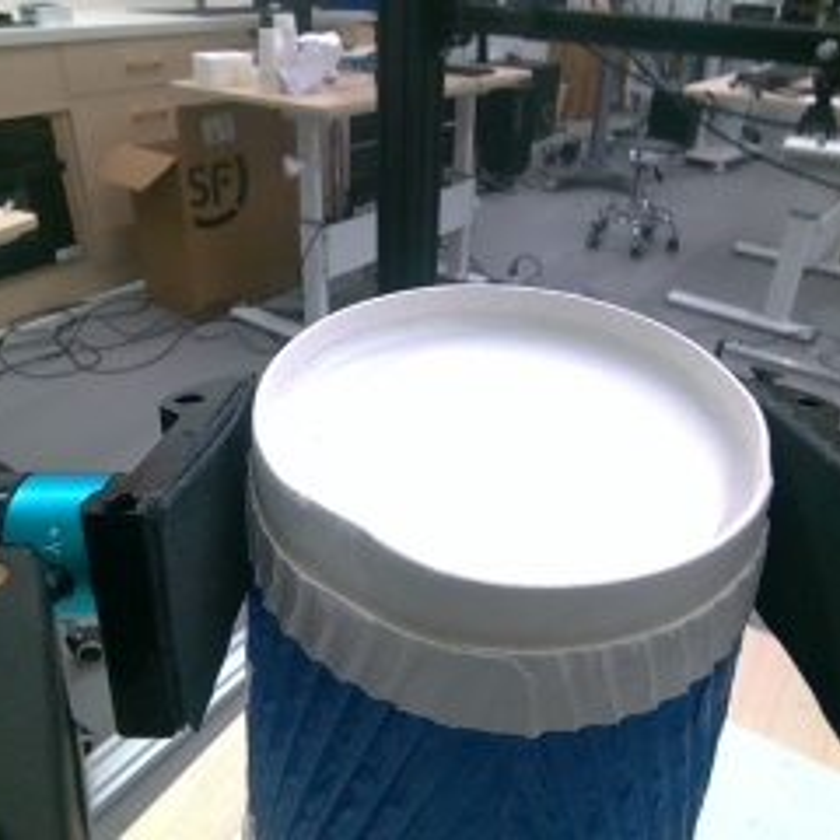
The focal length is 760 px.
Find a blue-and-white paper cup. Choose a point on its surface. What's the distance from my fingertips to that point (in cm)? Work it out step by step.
Where the fingertips would meet: at (485, 469), depth ≈ 11.4 cm
Blue-and-white paper cup: at (509, 463), depth ≈ 8.8 cm
Ahead = object depth − fingertip depth = 8.8 − 11.4 = -2.6 cm
Right of the fingertips ≈ 0.1 cm
Down from the fingertips ≈ -0.2 cm
Total distance = √(ahead² + right² + down²) = √((-2.6)² + 0.1² + (-0.2)²) = 2.6 cm
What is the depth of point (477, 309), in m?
0.116
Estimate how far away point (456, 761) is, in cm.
7.2
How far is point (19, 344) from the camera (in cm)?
230.3
